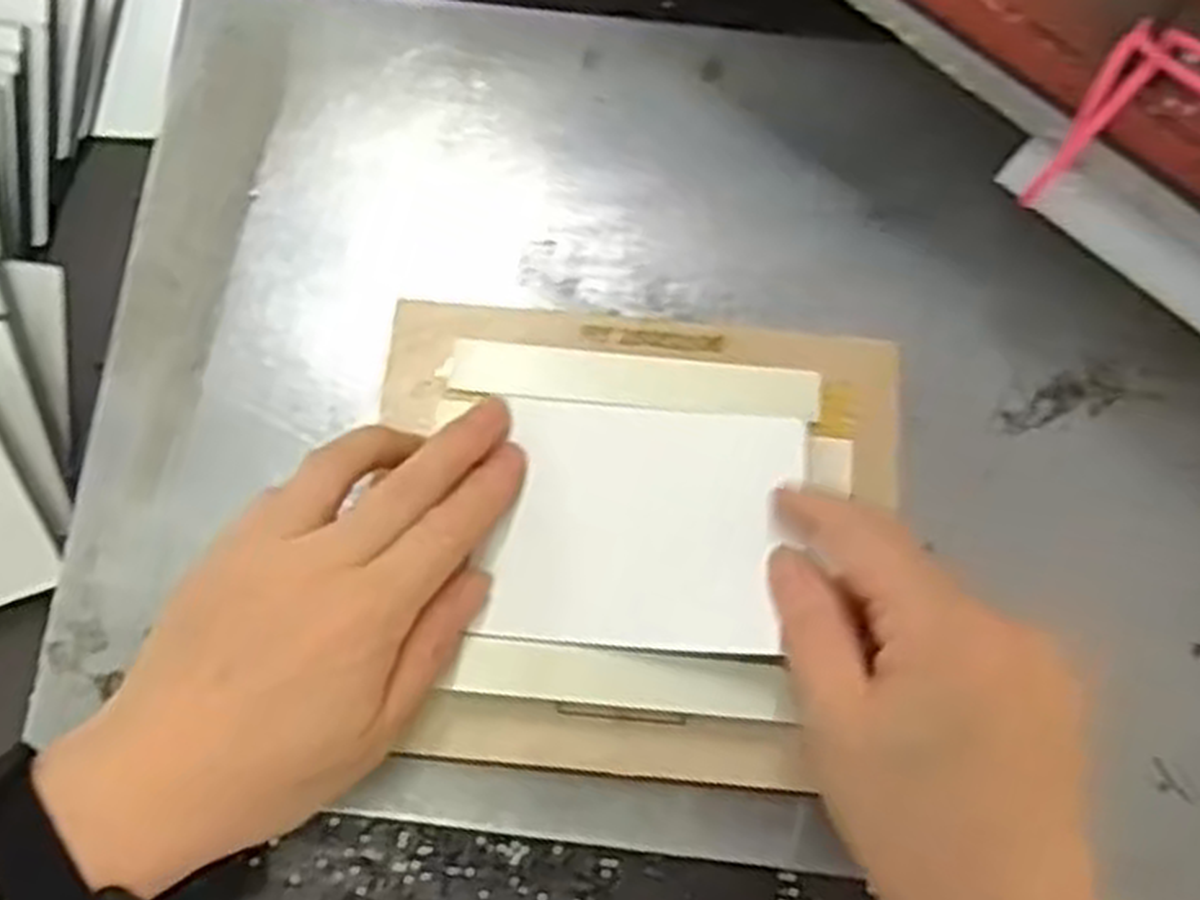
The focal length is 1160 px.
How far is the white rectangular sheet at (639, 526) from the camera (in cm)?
38.0
